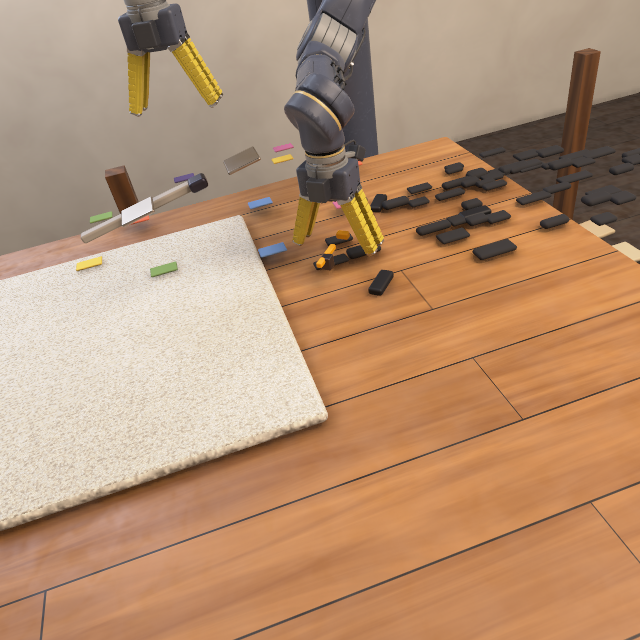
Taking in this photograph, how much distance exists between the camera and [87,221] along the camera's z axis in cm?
271.4

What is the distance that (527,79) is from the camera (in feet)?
9.775

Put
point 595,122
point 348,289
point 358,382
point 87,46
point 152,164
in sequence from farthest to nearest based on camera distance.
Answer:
point 595,122 → point 152,164 → point 87,46 → point 348,289 → point 358,382

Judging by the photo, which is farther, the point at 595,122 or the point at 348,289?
the point at 595,122

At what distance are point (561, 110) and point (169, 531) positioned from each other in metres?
3.329

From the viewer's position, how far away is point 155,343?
33.13 inches

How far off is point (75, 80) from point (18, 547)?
2275mm

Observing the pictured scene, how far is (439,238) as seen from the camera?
0.973 metres

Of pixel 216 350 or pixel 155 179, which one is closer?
pixel 216 350

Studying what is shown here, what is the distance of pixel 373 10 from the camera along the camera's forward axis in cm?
254.3

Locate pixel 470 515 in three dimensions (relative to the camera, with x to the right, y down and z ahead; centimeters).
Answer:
(15.9, 20.6, 57.2)

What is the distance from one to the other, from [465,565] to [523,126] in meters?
3.075

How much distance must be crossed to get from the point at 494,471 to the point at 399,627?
19.9cm

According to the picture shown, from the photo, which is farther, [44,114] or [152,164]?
[152,164]

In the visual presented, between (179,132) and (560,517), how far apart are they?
2495 mm

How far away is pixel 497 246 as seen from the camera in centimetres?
92.2

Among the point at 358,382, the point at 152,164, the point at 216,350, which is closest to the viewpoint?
the point at 358,382

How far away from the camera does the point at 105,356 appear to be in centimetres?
83.4

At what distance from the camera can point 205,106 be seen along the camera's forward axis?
8.421 ft

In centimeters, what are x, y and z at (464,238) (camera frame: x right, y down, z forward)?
(26.1, -14.7, 98.2)

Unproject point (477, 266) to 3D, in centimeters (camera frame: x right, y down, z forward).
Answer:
(26.4, -9.0, 91.0)

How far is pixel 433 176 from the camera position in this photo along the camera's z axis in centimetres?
118.9

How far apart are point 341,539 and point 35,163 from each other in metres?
2.519
